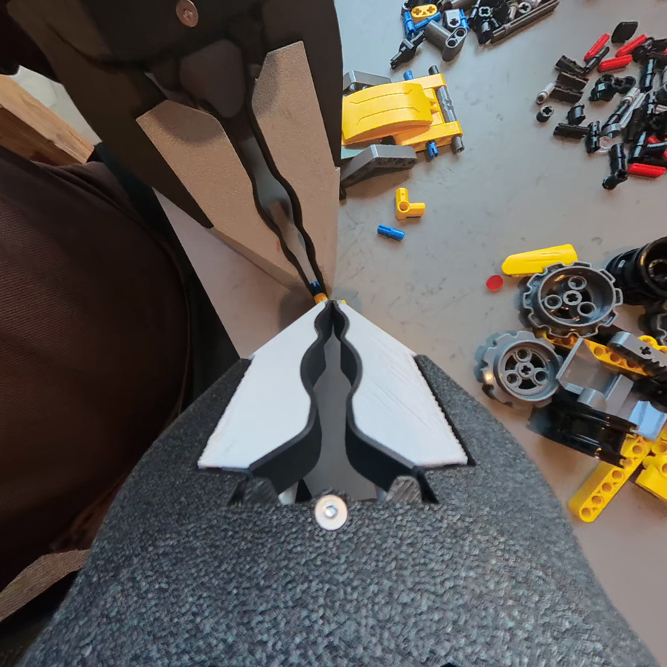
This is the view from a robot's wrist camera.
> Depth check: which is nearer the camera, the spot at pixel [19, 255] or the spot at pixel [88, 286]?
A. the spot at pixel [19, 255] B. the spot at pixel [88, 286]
A.
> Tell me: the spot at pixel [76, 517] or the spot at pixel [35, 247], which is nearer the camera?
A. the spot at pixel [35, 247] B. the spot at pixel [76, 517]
A.
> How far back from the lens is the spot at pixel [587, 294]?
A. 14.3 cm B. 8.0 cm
A.
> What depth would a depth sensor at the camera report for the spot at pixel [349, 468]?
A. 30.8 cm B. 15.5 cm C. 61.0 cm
B.
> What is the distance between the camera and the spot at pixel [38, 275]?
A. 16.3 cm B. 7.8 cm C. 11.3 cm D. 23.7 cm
A.
